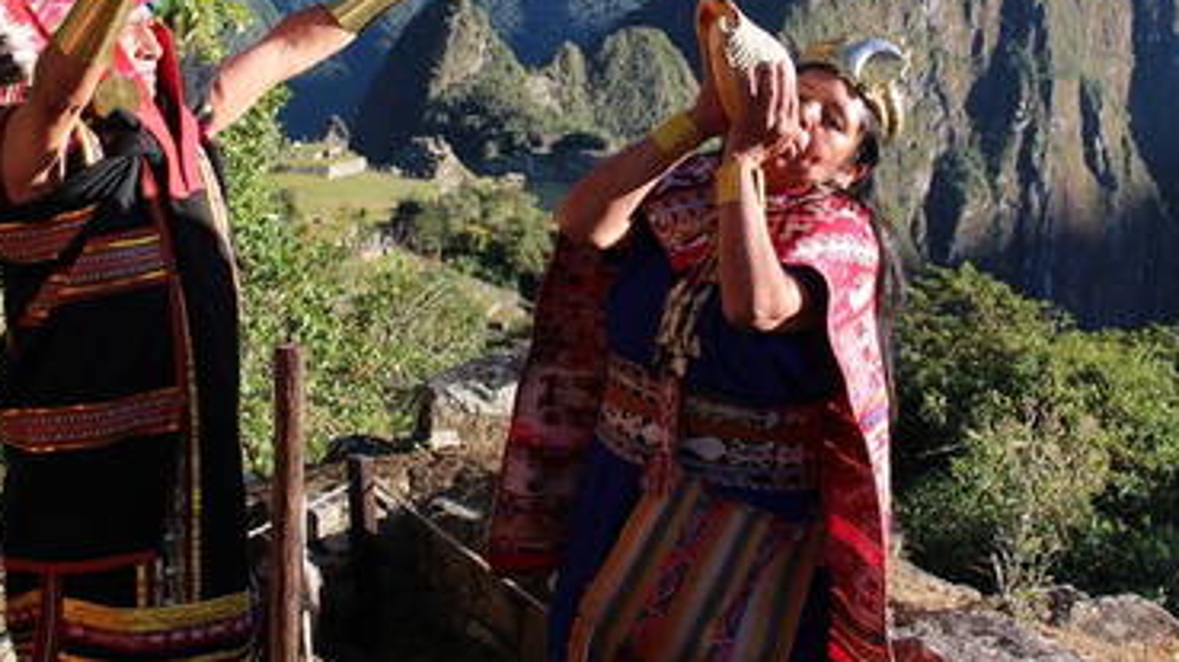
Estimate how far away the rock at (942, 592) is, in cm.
460.5
